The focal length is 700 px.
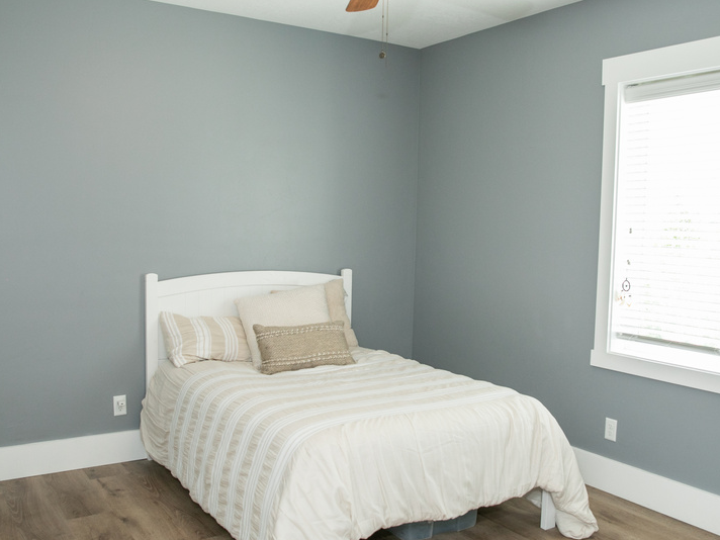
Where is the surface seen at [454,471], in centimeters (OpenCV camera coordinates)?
(38, 81, 278)

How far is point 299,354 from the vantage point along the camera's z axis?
3609mm

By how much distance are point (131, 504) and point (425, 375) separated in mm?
1544

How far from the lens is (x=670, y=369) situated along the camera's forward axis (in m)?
3.27

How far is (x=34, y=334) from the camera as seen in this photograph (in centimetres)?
366

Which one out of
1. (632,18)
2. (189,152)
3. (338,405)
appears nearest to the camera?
(338,405)

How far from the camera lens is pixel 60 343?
372 cm

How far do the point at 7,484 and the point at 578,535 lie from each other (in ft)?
9.18

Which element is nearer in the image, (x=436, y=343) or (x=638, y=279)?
(x=638, y=279)

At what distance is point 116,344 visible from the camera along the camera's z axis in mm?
3888

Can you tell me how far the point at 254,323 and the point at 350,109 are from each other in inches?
63.7

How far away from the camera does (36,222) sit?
11.9ft

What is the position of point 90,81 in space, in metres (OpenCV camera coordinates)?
(-1.43, -1.00, 3.74)

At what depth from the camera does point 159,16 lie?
391cm

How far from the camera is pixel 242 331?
12.9 ft

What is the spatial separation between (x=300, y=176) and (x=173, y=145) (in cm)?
83

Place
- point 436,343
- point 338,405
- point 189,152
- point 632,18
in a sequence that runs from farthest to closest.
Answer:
point 436,343 > point 189,152 > point 632,18 > point 338,405

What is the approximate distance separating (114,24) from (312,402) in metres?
2.36

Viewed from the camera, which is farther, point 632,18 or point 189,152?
point 189,152

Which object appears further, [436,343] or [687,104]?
[436,343]

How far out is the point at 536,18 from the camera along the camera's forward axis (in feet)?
12.9

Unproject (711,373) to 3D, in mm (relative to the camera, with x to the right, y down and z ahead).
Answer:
(1578, 466, 3106)

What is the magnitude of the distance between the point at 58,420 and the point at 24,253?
0.91 meters
